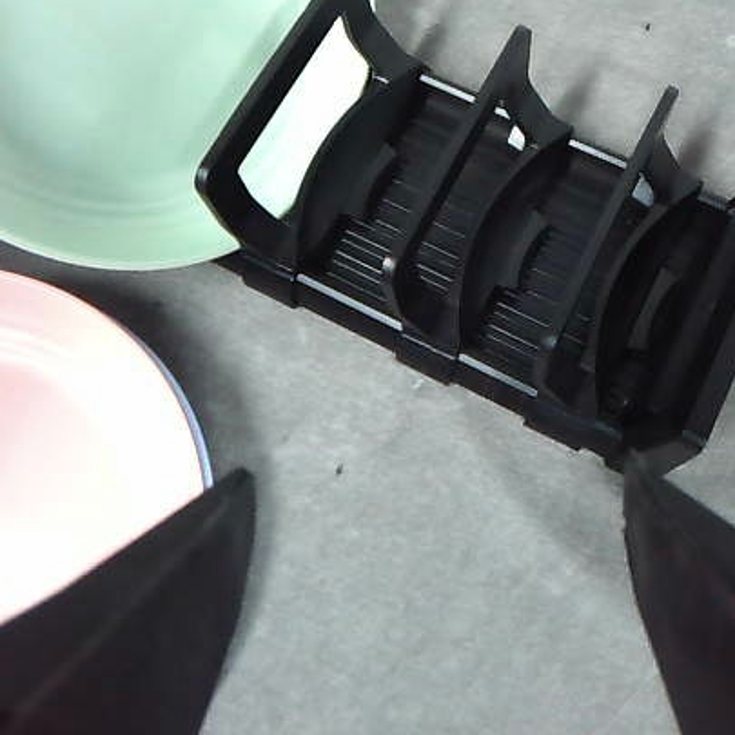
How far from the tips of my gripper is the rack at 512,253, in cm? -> 20.5 cm.
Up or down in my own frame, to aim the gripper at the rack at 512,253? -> Down.
